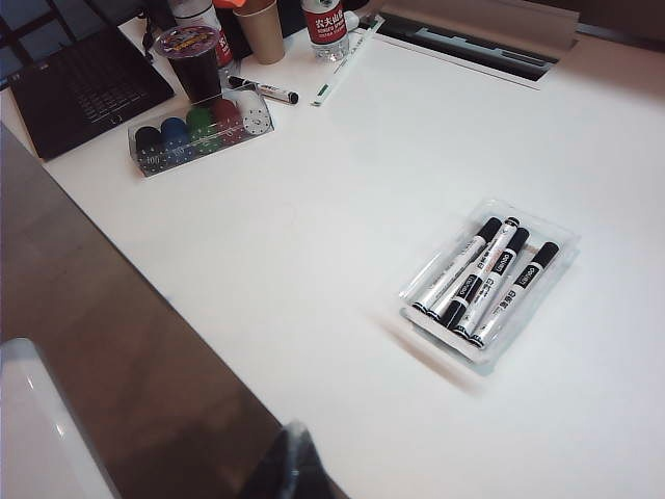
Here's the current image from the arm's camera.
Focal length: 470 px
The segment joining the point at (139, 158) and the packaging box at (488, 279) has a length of 50.2 centimetres.
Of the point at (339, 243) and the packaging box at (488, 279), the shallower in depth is the packaging box at (488, 279).
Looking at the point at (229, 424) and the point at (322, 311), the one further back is the point at (229, 424).
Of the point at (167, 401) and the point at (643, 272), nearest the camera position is the point at (643, 272).
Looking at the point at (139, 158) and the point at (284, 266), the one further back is the point at (139, 158).
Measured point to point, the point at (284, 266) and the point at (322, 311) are 8.0 centimetres apart.
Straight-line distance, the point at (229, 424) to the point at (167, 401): 20.5 centimetres.
